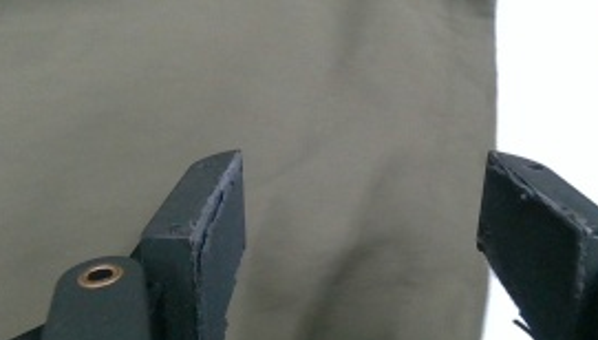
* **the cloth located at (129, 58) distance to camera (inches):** 7
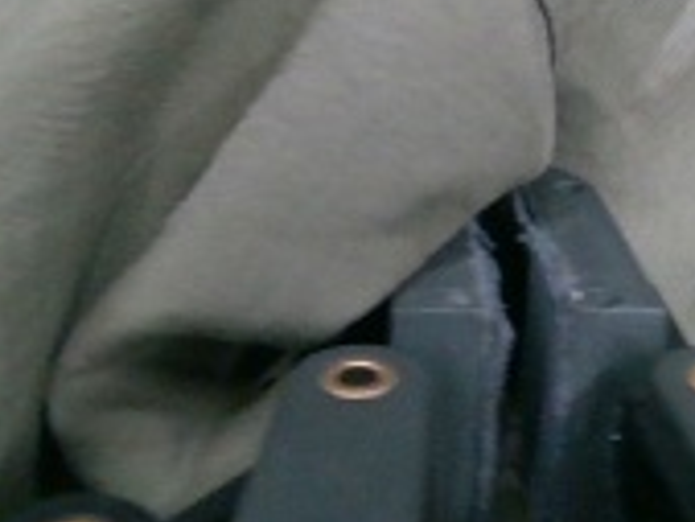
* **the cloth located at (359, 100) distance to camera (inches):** 3
